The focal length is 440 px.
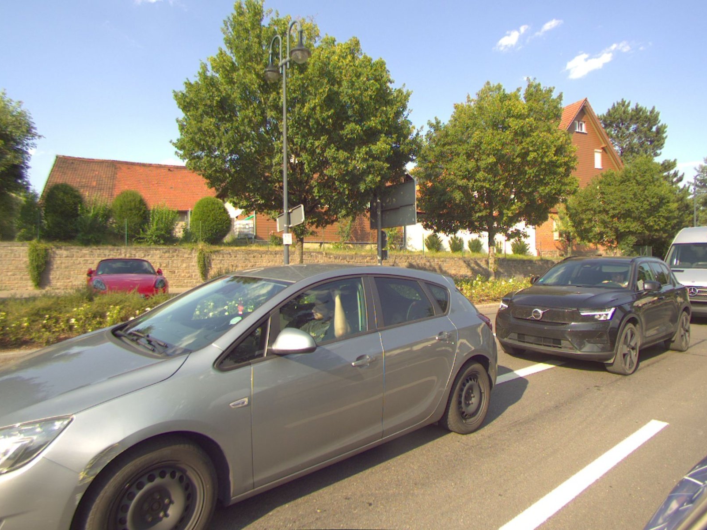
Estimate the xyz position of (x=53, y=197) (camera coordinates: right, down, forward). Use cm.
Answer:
(-1357, -294, 1956)

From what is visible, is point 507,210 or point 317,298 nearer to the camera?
point 317,298

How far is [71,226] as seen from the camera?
65.1ft

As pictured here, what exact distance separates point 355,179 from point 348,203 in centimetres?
72

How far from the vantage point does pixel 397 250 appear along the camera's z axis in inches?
1094

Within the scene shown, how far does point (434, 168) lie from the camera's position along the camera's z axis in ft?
59.9

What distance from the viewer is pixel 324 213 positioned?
14.8m

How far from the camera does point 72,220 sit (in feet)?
65.1

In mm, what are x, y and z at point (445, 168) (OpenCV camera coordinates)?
(3805, -3850, 18259)

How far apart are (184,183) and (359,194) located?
107 ft

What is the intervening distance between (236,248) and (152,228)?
13.5 feet

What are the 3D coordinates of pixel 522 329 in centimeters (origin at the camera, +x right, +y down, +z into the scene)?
(247, 91, 648)

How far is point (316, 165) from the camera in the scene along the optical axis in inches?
477

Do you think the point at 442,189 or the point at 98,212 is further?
the point at 98,212

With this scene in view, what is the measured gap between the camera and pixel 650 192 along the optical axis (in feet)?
74.1

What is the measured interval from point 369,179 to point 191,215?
13528 millimetres

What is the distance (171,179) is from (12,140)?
2149 cm

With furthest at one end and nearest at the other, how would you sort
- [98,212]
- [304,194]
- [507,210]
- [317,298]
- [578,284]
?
[98,212], [507,210], [304,194], [578,284], [317,298]

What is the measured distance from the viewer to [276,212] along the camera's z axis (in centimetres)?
1314

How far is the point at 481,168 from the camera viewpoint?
17.8 metres

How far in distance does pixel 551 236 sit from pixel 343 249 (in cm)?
1863

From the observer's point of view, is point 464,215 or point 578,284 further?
point 464,215

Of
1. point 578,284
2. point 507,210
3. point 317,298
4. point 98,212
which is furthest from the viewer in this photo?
point 98,212
